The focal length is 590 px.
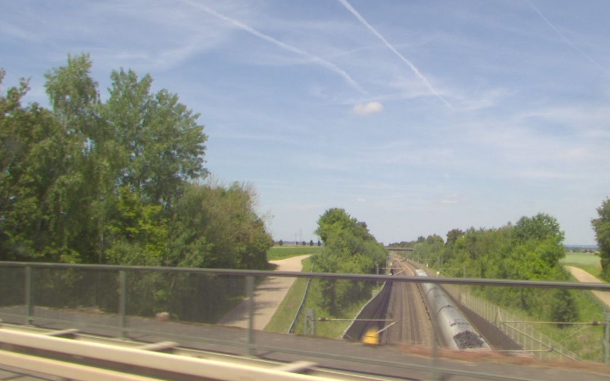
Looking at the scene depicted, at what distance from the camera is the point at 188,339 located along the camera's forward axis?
7.89 m

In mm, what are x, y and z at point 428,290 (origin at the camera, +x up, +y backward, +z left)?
(-939, -5598, -1198)

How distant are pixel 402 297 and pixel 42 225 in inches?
1003

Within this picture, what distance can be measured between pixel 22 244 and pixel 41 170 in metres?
3.27

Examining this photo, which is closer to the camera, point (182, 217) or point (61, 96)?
point (61, 96)

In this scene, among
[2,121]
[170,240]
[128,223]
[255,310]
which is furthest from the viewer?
[170,240]

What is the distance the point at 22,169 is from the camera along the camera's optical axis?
2644cm

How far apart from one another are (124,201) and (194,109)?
10.3 meters

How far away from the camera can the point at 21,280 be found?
10139mm

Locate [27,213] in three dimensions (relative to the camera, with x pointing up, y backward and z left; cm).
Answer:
(-100, -2588, 1126)

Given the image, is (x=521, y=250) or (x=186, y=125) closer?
(x=186, y=125)

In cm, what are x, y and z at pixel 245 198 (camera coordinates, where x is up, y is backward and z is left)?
(-93, -6747, 648)

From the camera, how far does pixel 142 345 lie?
7992mm

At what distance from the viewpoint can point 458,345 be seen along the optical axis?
3976cm

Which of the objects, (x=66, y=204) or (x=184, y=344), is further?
(x=66, y=204)

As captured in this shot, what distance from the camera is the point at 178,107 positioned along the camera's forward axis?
164 feet

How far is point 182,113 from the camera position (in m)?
48.4

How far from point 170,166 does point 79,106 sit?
18.0 meters

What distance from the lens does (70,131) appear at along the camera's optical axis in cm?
2749

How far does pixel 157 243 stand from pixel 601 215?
152 feet

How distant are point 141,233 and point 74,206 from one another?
579 inches

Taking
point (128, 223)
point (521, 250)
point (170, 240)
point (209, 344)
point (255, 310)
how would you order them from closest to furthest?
point (255, 310) < point (209, 344) < point (128, 223) < point (170, 240) < point (521, 250)

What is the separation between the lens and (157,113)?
47781 mm
